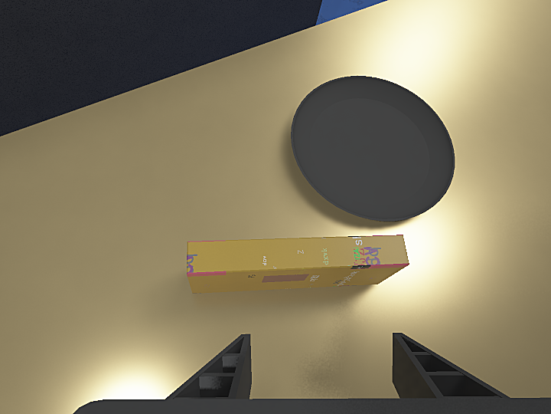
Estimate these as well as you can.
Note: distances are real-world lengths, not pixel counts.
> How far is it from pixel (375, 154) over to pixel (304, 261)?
approx. 0.160 m
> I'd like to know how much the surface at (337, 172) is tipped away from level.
approx. 0°
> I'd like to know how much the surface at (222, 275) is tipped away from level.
approx. 89°
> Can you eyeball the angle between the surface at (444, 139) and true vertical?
approx. 52°
